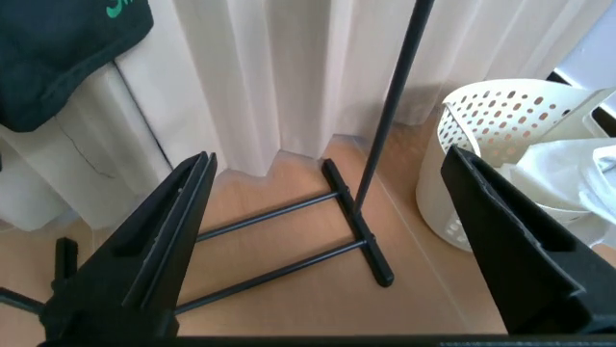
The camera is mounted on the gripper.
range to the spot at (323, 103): 33 inches
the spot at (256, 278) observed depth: 31 inches
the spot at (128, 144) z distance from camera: 27 inches
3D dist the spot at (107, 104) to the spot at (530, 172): 35 inches
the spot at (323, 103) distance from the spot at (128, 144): 19 inches
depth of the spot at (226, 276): 32 inches
